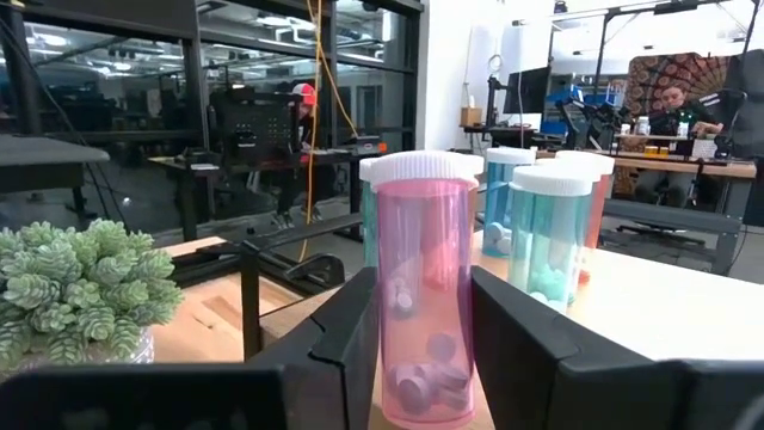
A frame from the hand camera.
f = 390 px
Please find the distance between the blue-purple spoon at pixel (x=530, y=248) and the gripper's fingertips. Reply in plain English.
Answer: I can't answer that: there isn't a blue-purple spoon in the photo.
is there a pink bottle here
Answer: yep
